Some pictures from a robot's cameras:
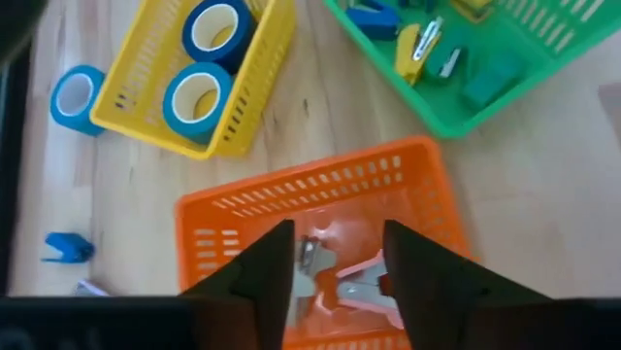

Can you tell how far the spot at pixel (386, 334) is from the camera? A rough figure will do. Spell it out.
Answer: nineteen centimetres
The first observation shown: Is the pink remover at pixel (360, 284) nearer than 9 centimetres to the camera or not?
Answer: no
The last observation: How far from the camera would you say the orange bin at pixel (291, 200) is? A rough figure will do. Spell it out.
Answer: twenty-one centimetres
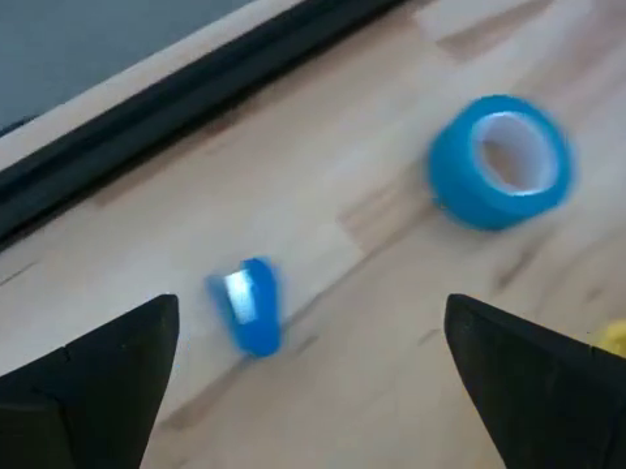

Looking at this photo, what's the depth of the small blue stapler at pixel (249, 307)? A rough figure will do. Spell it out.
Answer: sixteen centimetres
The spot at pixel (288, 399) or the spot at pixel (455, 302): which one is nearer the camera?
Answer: the spot at pixel (455, 302)
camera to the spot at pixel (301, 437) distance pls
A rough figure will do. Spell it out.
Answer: seventeen centimetres
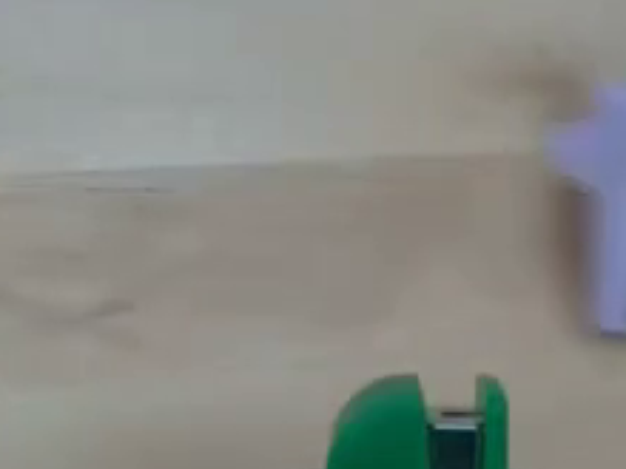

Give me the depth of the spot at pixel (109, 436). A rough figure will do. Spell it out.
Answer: nineteen centimetres
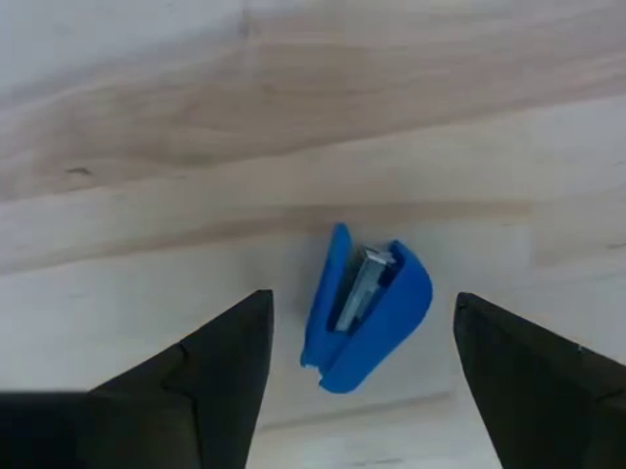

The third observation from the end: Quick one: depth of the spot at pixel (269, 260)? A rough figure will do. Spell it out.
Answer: nineteen centimetres
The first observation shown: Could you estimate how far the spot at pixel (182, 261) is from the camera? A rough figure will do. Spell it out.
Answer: eighteen centimetres
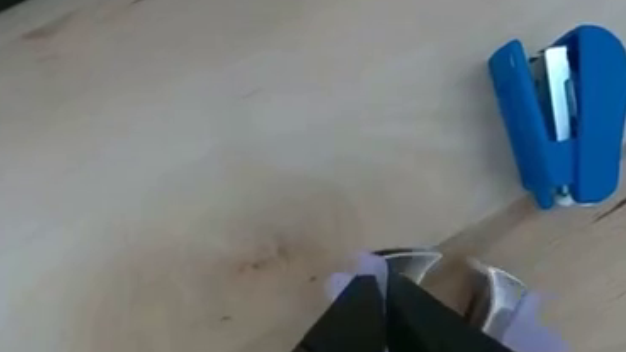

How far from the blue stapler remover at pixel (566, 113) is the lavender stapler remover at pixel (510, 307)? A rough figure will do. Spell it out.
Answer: five centimetres
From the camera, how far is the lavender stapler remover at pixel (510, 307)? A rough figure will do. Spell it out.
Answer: thirteen centimetres
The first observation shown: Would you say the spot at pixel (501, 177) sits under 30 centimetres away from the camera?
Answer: yes
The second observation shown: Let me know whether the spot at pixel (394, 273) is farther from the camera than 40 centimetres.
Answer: no
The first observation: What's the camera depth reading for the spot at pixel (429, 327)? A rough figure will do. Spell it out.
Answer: seven centimetres
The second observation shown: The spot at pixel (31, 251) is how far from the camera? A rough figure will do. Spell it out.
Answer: sixteen centimetres
